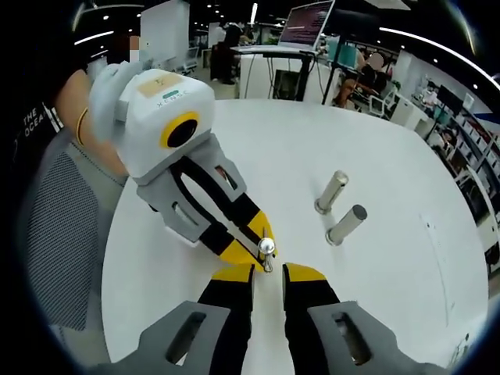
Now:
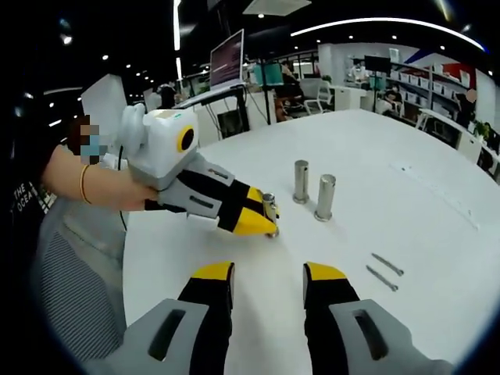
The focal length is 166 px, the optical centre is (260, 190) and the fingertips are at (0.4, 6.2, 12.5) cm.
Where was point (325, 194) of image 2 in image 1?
[349, 222]
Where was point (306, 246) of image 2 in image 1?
[301, 258]
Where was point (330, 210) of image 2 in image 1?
[343, 237]
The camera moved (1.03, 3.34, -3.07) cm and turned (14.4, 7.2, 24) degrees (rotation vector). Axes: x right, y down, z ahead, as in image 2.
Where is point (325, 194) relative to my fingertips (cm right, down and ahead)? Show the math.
Match in image 1: (349, 222)
Lens distortion: noticeable, but triangulation still works here
With the camera's turn undone = (349, 222) rotated by (-14.4, -7.2, -24) degrees = (342, 228)
Disparity in y = 228 - 194 = 34 px
Pixels from centre = 228 - 190 = 38 px
Depth = (focal length * move down - pixels from centre * move ahead) / disparity = (166 * 3.34 - 38 * (-3.07)) / 34 = (554.44 - (-116.66)) / 34 = 671.1 / 34 = 19.7 cm
Right of the camera: about 8.2 cm
Down from the camera: about 0.5 cm
From the fingertips = (right, down, depth) - fingertips = (8.2, 0.5, 19.7) - (0.4, 6.2, 12.5) = (7.8, -5.7, 7.2) cm
Would the fingertips close on that exact spot? no
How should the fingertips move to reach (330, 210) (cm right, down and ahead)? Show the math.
Match in image 1: (343, 237)
Lens distortion: noticeable, but triangulation still works here
With the camera's turn undone = (343, 237) rotated by (-14.4, -7.2, -24) degrees = (345, 244)
Disparity in y = 244 - 210 = 34 px
Pixels from centre = 244 - 190 = 54 px
Depth = (focal length * move down - pixels from centre * move ahead) / disparity = (166 * 3.34 - 54 * (-3.07)) / 34 = (554.44 - (-165.78)) / 34 = 720.22 / 34 = 21.2 cm
Right of the camera: about 9.5 cm
Down from the camera: about 2.7 cm
From the fingertips = (right, down, depth) - fingertips = (9.5, 2.7, 21.2) - (0.4, 6.2, 12.5) = (9.1, -3.5, 8.7) cm
Would the fingertips close on that exact spot? no
